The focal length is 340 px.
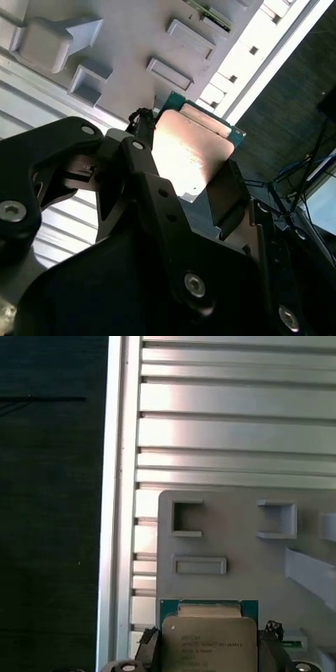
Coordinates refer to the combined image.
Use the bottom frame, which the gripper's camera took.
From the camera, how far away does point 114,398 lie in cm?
37.8

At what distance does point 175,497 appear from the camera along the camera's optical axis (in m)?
0.332

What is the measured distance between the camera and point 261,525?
14.18 inches

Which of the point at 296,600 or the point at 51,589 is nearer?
the point at 296,600

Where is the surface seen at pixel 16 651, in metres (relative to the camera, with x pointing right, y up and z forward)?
(-0.551, -0.537, 1.232)

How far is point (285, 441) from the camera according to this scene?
1.202 feet

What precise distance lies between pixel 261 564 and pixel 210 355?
0.239m

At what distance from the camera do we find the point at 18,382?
1.264 metres

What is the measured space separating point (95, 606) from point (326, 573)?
1.093 meters

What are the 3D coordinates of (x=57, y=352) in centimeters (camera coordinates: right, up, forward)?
(-40.5, 55.6, 125.4)

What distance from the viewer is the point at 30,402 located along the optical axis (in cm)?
115.5

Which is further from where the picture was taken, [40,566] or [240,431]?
[40,566]

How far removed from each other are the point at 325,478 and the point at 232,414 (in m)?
0.125

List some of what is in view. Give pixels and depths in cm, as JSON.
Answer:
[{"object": "grey fixture plate", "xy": [257, 556], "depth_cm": 36.0}, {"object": "cpu", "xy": [208, 654], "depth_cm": 14.7}]

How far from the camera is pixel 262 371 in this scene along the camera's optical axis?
369 millimetres

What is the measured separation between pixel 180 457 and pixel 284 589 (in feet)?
0.608

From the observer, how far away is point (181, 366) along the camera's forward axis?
0.376 m
